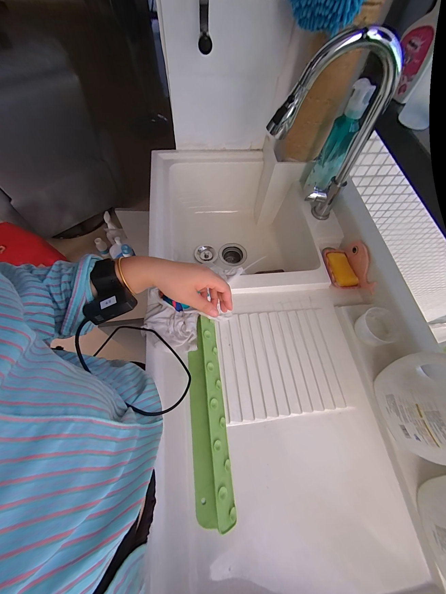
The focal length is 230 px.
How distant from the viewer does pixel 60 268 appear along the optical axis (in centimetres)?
34.5

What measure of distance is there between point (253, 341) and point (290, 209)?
1.820 ft

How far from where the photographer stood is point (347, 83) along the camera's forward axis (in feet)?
1.872

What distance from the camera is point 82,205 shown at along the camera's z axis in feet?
4.843

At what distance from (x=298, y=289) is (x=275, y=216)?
41.6cm

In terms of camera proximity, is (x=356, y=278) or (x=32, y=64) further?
(x=32, y=64)

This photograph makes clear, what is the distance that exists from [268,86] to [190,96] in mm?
233

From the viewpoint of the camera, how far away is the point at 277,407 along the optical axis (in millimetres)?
496

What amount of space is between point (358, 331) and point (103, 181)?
5.139 ft

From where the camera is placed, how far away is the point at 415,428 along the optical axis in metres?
0.412

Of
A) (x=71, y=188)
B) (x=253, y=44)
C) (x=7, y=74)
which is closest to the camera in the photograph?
(x=253, y=44)

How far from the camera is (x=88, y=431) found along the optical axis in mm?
201

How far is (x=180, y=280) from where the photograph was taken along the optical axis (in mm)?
372

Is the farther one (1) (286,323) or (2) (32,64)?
(2) (32,64)

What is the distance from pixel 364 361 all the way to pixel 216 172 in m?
0.777

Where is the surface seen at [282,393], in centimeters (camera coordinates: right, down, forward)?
(13.2, 21.3, 51.6)

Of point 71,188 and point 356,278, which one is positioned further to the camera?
point 71,188

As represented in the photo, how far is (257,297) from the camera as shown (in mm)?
608

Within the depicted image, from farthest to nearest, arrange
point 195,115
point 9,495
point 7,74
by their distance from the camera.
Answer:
point 7,74
point 195,115
point 9,495

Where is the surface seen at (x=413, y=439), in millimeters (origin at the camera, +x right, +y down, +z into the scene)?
(343, 257, 422)

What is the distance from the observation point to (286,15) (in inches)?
22.29

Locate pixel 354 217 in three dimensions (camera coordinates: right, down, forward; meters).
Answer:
(0.377, -0.227, 0.673)

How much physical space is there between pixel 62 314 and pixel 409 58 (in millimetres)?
904
